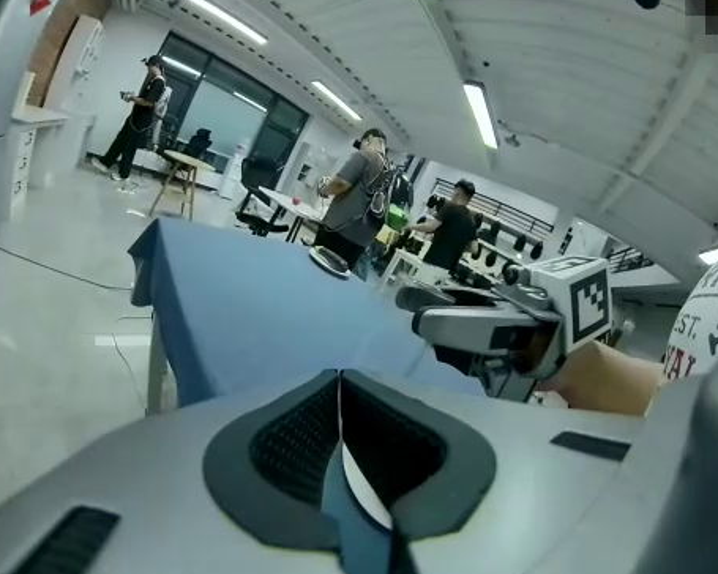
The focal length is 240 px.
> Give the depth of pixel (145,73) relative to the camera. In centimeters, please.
200.9 cm
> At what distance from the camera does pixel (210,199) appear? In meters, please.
3.521 m
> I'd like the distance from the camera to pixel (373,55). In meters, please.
2.211 m
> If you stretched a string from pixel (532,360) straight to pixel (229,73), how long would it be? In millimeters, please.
5713 mm
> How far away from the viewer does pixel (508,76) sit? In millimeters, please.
1612 mm
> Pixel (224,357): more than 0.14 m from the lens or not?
yes
